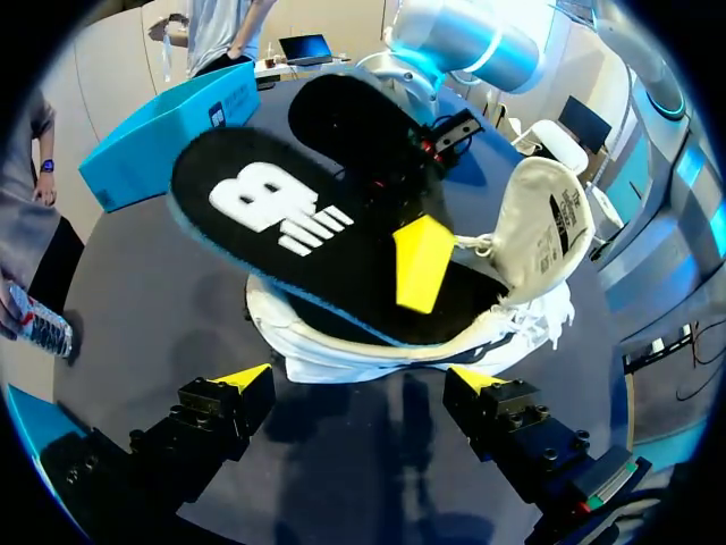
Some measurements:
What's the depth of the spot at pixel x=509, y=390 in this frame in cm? The camera is 6.6cm from the spot at pixel x=509, y=390.
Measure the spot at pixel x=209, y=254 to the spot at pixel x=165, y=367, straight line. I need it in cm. That's roughly 13.6cm.
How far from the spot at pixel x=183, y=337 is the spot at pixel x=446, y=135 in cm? Somewhere around 27.8cm.
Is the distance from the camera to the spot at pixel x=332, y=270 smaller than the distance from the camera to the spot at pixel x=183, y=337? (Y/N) Y.
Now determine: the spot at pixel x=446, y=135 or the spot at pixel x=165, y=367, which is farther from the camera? It's the spot at pixel x=165, y=367.
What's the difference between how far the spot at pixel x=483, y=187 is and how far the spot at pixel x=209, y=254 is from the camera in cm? It's 9.2cm deeper.
